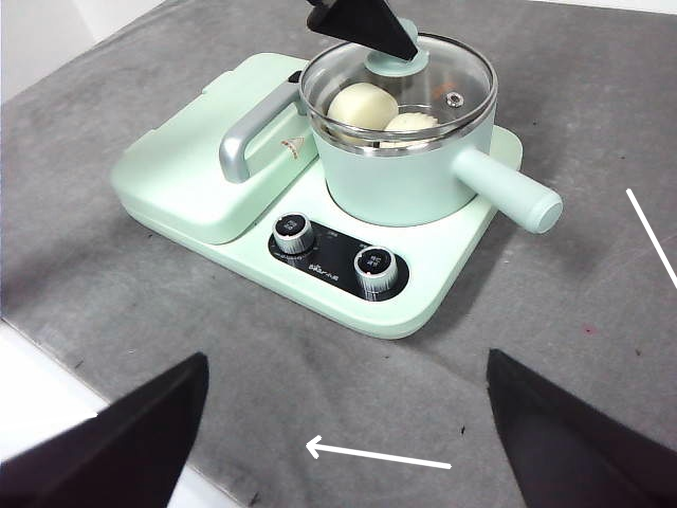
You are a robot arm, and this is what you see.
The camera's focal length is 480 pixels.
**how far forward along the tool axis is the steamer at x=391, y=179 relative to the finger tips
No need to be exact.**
Approximately 10 inches

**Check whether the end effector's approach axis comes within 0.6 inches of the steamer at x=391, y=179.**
No

